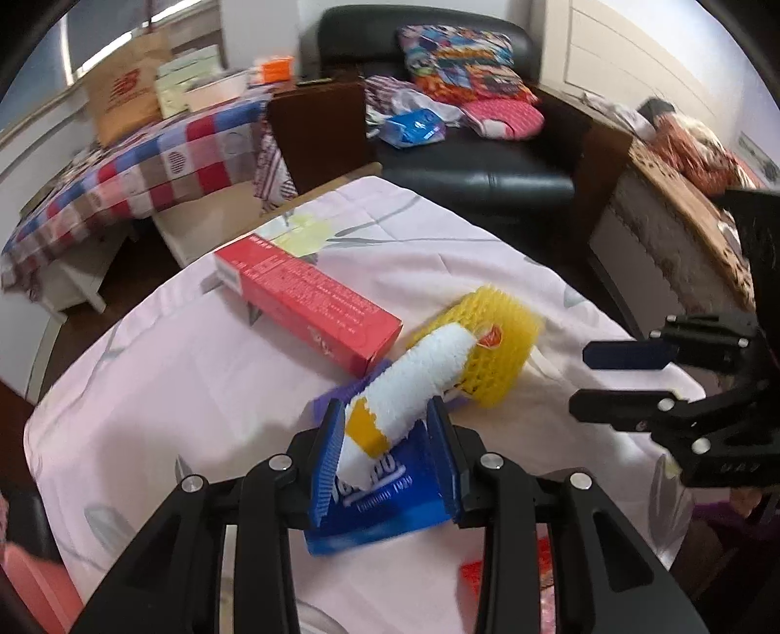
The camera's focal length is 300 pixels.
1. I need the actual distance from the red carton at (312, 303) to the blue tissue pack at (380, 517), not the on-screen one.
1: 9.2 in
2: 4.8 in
2: 4.8 in
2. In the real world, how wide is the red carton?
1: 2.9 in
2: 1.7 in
2: 1.7 in
